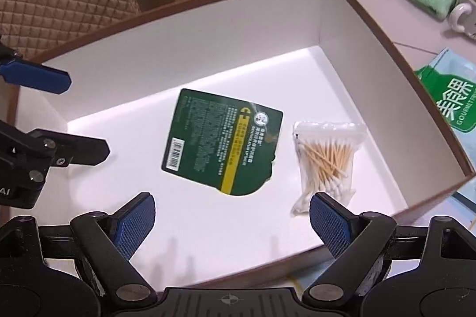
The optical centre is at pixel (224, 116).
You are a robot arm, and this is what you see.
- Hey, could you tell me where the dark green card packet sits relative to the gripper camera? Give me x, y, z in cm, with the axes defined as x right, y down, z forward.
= (-0.5, 2.3, 32.8)
